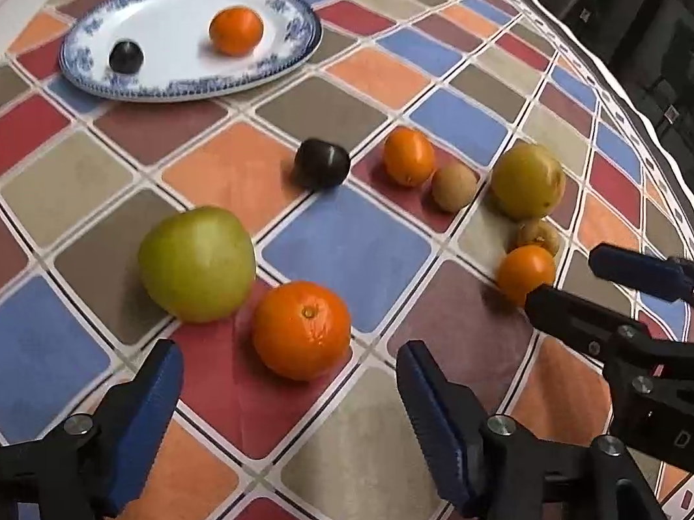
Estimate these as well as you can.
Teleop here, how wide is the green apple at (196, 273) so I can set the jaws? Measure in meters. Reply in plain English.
The green apple at (196, 273) has a width of 0.046 meters.
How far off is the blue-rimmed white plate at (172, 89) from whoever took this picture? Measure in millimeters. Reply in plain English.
From the viewpoint of this photo, the blue-rimmed white plate at (172, 89) is 235 millimeters away.
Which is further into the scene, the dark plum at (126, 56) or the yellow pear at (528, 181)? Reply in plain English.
Checking the dark plum at (126, 56) against the yellow pear at (528, 181), the farther from the camera turns out to be the dark plum.
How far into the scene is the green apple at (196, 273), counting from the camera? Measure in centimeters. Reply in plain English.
The distance between the lens and the green apple at (196, 273) is 14.2 centimeters.
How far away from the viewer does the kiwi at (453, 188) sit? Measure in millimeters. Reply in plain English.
From the lens, the kiwi at (453, 188) is about 207 millimeters away.
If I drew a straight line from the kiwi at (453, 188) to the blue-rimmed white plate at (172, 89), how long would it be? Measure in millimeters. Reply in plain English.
The distance separating the kiwi at (453, 188) and the blue-rimmed white plate at (172, 89) is roughly 181 millimeters.
